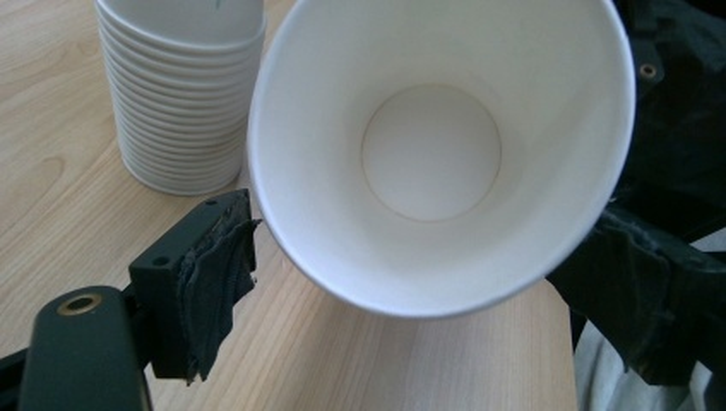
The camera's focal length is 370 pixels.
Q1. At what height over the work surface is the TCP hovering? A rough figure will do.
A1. about 115 millimetres

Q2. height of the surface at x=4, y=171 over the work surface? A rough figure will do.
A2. about 0 millimetres

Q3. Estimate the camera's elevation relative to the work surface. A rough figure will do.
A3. about 199 millimetres

